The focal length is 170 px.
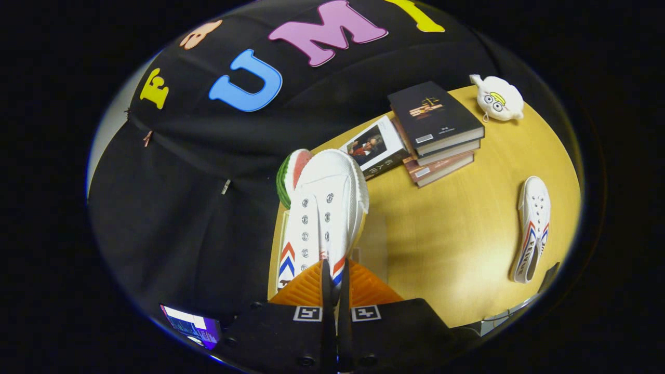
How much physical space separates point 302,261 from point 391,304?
0.100 m

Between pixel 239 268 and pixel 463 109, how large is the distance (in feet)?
4.455

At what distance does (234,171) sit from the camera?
3.222 feet

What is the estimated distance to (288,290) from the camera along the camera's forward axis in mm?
91

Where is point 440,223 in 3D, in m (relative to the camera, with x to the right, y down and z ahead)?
(0.231, 0.075, 0.326)

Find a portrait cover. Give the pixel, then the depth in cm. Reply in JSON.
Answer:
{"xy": [376, 145], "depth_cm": 45.5}

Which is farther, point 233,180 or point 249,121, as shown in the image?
point 233,180

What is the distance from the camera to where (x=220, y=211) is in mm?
940

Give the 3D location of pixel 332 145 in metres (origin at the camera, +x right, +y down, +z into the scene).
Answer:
(-0.020, -0.246, 0.734)

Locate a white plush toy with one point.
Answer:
[499,98]

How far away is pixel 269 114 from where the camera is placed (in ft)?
2.248

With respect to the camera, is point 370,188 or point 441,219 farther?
point 370,188

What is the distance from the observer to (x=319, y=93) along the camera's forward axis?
1.979 ft

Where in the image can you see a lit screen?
[190,324]

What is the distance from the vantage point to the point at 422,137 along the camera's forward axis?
0.993 feet

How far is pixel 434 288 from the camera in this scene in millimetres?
263

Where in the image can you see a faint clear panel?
(374, 244)

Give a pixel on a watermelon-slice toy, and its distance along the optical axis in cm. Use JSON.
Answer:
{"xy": [289, 179], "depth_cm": 59.8}

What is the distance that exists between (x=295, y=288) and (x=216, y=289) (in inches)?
44.44

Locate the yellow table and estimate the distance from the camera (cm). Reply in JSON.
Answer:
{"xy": [457, 244], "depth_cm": 27.8}

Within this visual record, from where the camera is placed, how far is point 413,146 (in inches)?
12.20

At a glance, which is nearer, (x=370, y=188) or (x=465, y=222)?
(x=465, y=222)

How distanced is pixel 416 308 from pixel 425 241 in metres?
0.319
